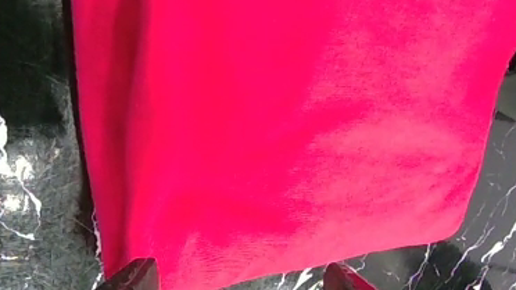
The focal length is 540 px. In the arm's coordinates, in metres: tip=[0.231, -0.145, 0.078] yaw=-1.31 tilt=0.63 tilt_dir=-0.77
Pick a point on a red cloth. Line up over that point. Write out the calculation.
Red cloth: at (298, 32)
Going straight down, the gripper lands at: (173, 199)
Gap right in the image ≈ 0.048 m
Gap up in the image ≈ 0.049 m
Image right, in the arm's axes = (cos(yaw), sin(yaw)) = (cos(-1.31), sin(-1.31)) = (0.258, -0.966)
Image up, in the arm's axes = (-sin(yaw), cos(yaw)) = (0.966, 0.258)
Move = gap right × image right + gap up × image up = 0.048 × (0.258, -0.966) + 0.049 × (0.966, 0.258) = (0.060, -0.034) m
New position = tip + move = (0.231, -0.145) + (0.060, -0.034) = (0.291, -0.179) m
Distance to move = √(0.060² + (-0.034)²) = 0.069 m
Lined up to begin with (within 0.02 m)? 0.069 ≥ 0.02, so no
